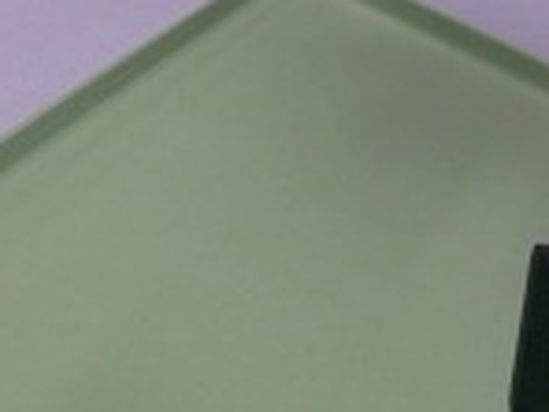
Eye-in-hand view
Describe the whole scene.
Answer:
A plain, pale green surface with a darker green raised edge fills most of the view, with one of its corners near the top. A light purple surface shows beyond it in both upper corners. A dark piece, likely part of the gripper, pokes in at the right edge.
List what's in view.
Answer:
Green tray-like surface, light purple background, dark gripper part
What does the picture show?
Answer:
It shows a blurry close-up of an empty part of a pale green, tray-like surface against a light purple background, with a dark object at the right edge.
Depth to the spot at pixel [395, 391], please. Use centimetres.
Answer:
26.4 centimetres
